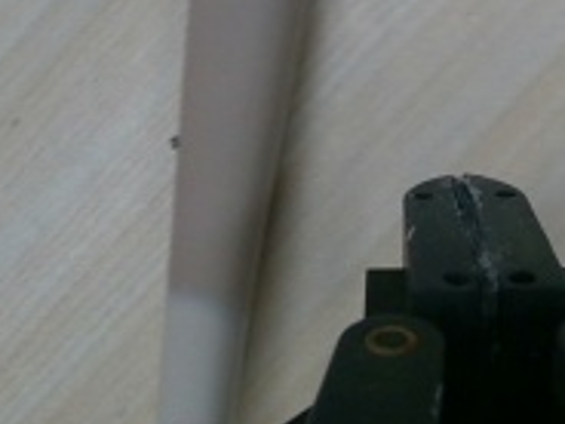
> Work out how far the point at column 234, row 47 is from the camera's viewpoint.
About 139 mm.
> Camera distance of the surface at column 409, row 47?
About 141 mm.
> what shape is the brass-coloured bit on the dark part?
a round ring
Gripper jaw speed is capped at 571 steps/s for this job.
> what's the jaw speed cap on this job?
571 steps/s
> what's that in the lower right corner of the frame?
It's the black gripper, with its jaws closed together.
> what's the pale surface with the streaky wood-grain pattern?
a wood-look tabletop or floor
